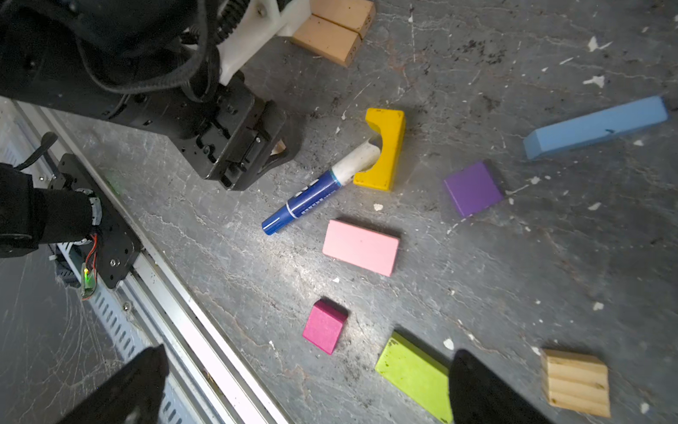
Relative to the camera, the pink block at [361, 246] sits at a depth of 9.7 inches.
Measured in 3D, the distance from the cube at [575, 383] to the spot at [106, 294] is 18.6 inches.
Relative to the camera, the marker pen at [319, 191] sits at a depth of 10.0 inches.
